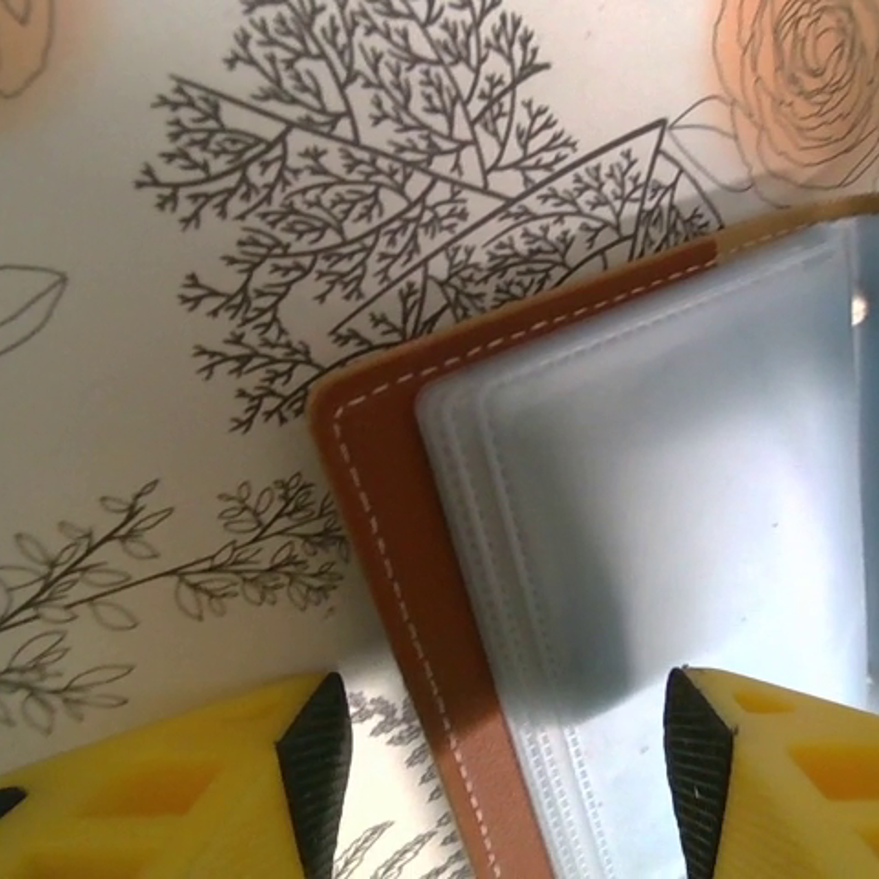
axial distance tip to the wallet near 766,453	2.4 centimeters.
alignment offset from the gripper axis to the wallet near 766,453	Right: 3.8 centimeters, up: 2.4 centimeters.
